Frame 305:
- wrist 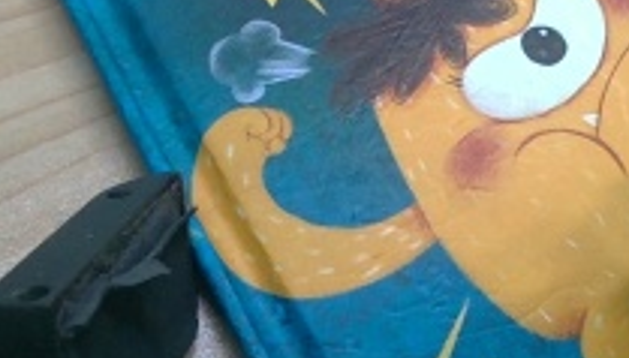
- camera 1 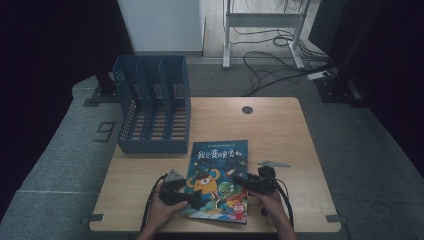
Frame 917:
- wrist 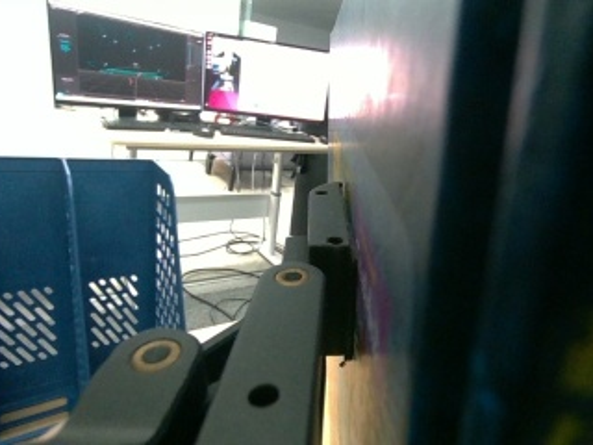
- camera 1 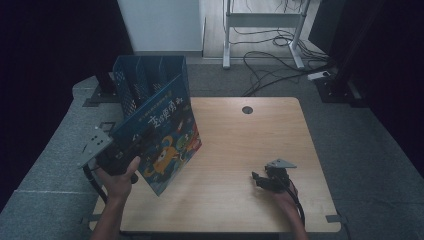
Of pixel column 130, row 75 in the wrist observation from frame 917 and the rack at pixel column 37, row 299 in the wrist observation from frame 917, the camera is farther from pixel column 130, row 75 in the wrist observation from frame 917.
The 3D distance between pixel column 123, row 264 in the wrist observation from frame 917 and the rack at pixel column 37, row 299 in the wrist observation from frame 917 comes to 9 cm.
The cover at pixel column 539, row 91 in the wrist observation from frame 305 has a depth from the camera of 10 cm.
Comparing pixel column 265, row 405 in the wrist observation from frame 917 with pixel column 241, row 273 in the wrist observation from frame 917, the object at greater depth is pixel column 241, row 273 in the wrist observation from frame 917.
